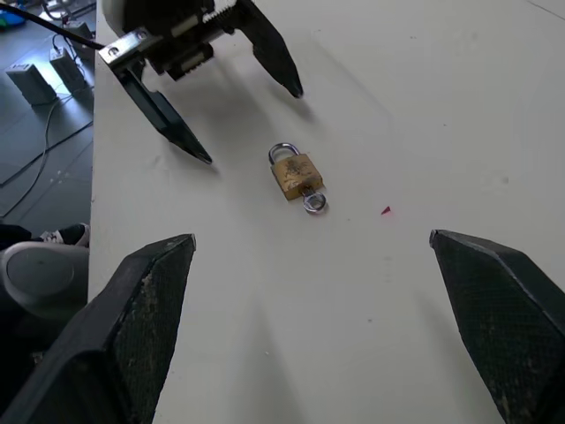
How far away does the padlock at <295, 174> sit from the point where this was shot? 0.200m.
From this vantage point, how far off is the spot at pixel <297, 78>? 0.225m.
Q: distance between the spot at pixel <516, 307> and the spot at pixel <327, 226>? 0.125m.
From this vantage point, how far off is the spot at pixel <361, 88>? 0.255m.
In this picture, how far from the camera is the spot at pixel <516, 307>? 0.067m.
